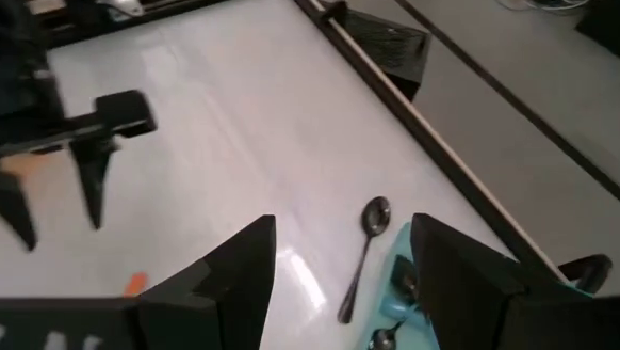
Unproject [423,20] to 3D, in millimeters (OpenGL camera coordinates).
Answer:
(709, 962, -2143)

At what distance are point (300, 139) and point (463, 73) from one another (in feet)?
5.602

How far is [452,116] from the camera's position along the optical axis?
172.8 centimetres

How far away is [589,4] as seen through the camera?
2.152m

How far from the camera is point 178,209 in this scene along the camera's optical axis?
0.460 m

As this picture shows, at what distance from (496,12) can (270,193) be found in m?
2.434

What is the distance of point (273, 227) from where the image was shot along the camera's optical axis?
10.3 cm

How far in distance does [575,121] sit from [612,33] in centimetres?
70.7

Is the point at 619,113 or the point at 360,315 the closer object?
the point at 360,315

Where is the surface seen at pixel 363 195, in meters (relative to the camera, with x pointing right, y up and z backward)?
(0.077, -0.030, -0.498)

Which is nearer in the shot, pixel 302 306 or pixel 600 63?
pixel 302 306

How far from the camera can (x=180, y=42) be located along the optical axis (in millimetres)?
622

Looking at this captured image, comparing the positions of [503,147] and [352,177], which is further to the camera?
[503,147]

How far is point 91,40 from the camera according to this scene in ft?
1.981

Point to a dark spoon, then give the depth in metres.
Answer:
(361, 257), 0.451 metres

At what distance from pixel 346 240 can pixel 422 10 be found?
2.186 metres

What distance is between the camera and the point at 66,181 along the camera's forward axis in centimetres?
46.3

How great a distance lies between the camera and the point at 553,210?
4.884 ft
